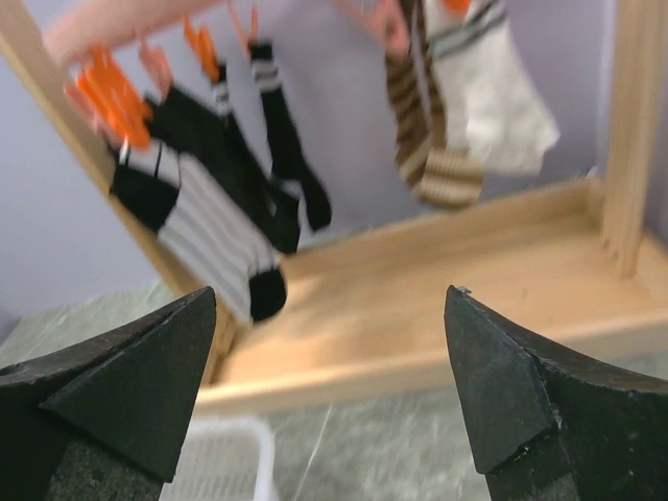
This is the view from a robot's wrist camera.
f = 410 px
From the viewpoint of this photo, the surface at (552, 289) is 48.5 cm away.
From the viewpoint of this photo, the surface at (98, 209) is 70.2 cm away.
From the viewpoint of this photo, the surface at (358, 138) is 61.5 cm away.
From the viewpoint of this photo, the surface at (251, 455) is 38.4 cm away.
